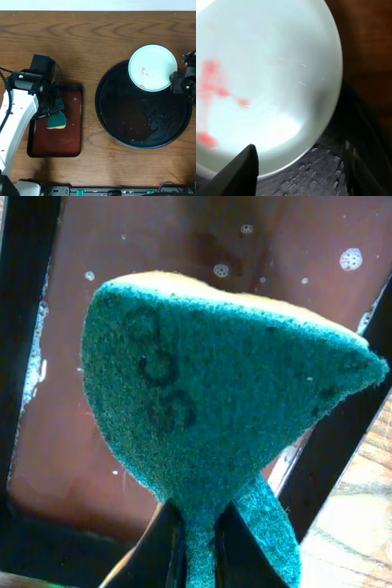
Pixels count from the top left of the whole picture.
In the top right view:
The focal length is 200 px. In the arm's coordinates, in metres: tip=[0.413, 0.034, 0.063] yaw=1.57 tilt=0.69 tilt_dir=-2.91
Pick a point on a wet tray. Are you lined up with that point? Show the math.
Wet tray: at (309, 172)
Spot straight below the gripper: (310, 149)
Error right in the image ≈ -0.002 m
Error up in the image ≈ -0.017 m
Image right, in the arm's axes = (cos(yaw), sin(yaw)) = (cos(1.57), sin(1.57)) = (0.001, 1.000)
Image up, in the arm's axes = (-sin(yaw), cos(yaw)) = (-1.000, 0.001)
Move = error right × image right + error up × image up = -0.002 × (0.001, 1.000) + (-0.017) × (-1.000, 0.001) = (0.017, -0.002) m
Goal = tip + move = (0.413, 0.034) + (0.017, -0.002) = (0.430, 0.032) m
Length of the move = √(0.017² + (-0.002)²) = 0.017 m
Lined up (within 0.02 m)? 0.017 < 0.02, so yes
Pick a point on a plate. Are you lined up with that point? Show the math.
Plate: at (240, 70)
Spot straight below the gripper: (310, 149)
Error right in the image ≈ -0.061 m
Error up in the image ≈ 0.068 m
Image right, in the arm's axes = (cos(yaw), sin(yaw)) = (cos(1.57), sin(1.57)) = (0.001, 1.000)
Image up, in the arm's axes = (-sin(yaw), cos(yaw)) = (-1.000, 0.001)
Move = error right × image right + error up × image up = -0.061 × (0.001, 1.000) + 0.068 × (-1.000, 0.001) = (-0.068, -0.061) m
Goal = tip + move = (0.413, 0.034) + (-0.068, -0.061) = (0.345, -0.027) m
Length of the move = √((-0.068)² + (-0.061)²) = 0.091 m
Lined up (within 0.02 m)? 0.091 ≥ 0.02, so no
